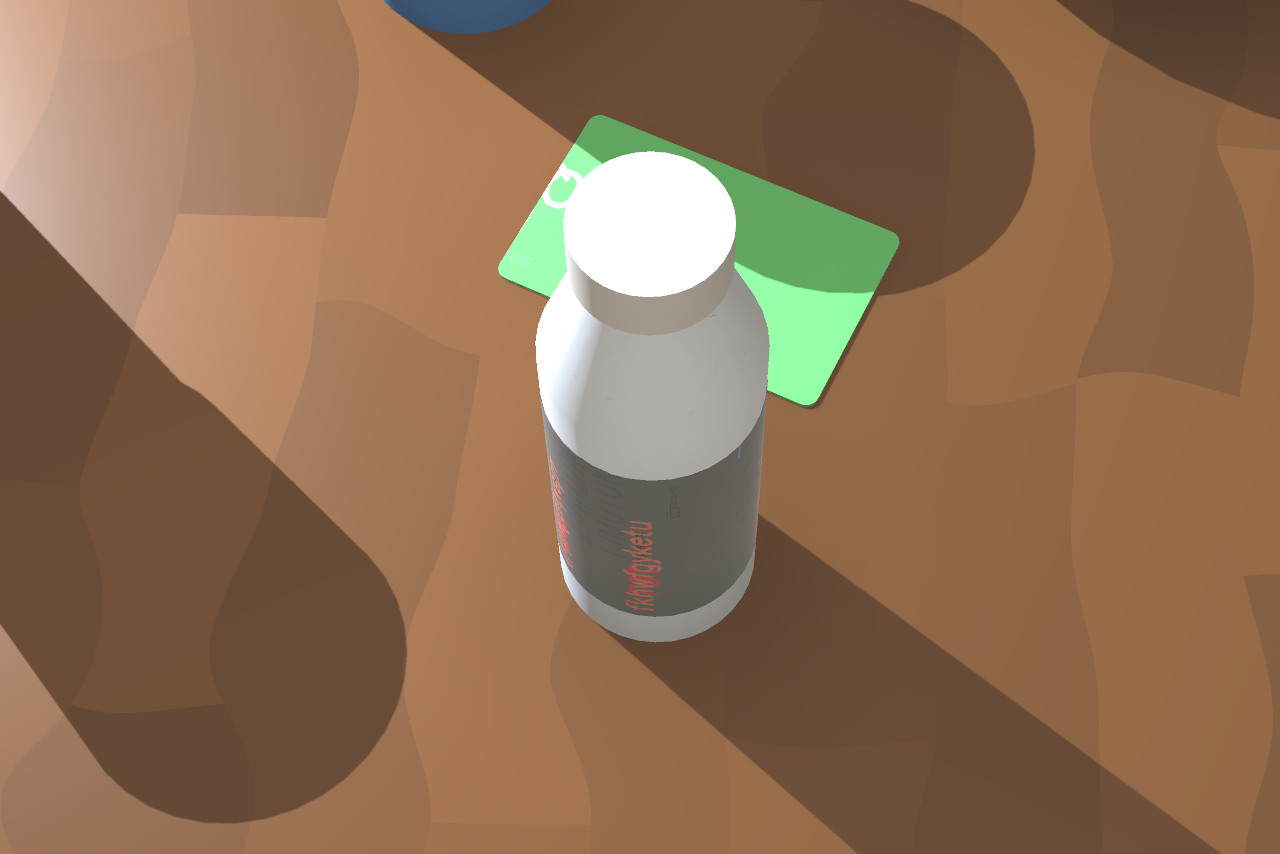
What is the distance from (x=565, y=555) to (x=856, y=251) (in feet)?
0.379

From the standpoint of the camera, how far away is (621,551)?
446 mm

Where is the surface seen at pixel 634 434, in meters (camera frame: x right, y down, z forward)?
(-0.001, 0.001, 0.400)

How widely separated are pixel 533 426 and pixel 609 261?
145 millimetres

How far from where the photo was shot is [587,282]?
14.70 inches

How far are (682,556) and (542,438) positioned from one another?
0.076 m

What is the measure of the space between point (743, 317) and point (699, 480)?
1.48 inches

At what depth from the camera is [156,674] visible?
1.593 feet

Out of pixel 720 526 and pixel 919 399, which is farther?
pixel 919 399

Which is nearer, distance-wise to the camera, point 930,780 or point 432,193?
point 930,780

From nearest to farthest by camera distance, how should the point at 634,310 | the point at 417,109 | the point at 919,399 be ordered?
the point at 634,310, the point at 919,399, the point at 417,109

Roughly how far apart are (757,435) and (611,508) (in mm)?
32

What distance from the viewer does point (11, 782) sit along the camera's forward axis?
0.474 meters

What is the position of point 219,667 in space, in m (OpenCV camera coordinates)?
(-0.094, 0.054, 0.486)

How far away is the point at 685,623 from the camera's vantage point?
48.0 centimetres

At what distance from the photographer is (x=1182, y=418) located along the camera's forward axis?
1.677 ft

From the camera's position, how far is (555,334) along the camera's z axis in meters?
0.401

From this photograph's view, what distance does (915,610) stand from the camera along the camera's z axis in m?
0.490

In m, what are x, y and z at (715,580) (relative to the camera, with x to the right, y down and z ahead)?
(0.016, 0.033, 0.466)

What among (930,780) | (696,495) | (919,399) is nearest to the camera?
(696,495)

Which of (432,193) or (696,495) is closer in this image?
(696,495)

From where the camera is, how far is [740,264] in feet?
1.746

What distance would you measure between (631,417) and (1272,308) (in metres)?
0.202
